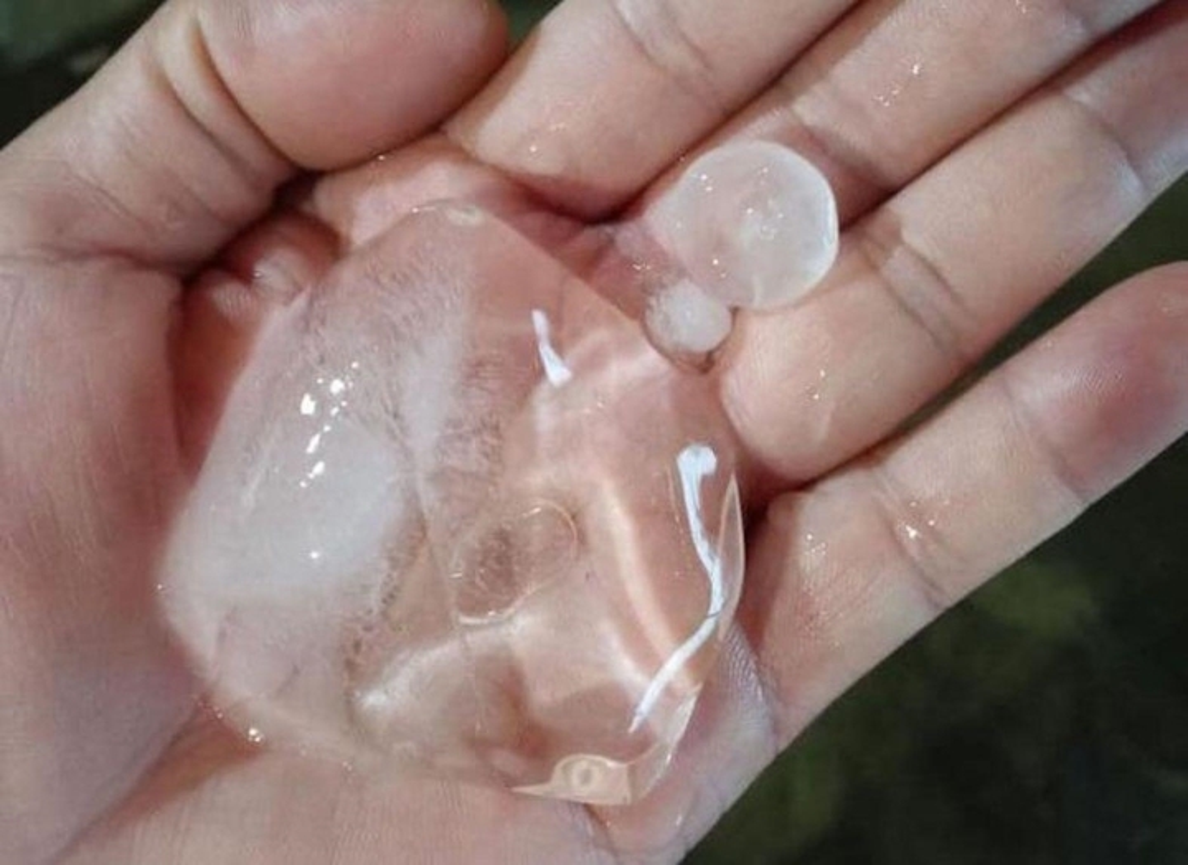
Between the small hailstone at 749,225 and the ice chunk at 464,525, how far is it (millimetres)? 44 mm
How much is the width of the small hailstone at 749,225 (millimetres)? 18 mm
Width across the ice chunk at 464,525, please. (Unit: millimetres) 61 mm
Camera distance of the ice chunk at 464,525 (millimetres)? 269 mm
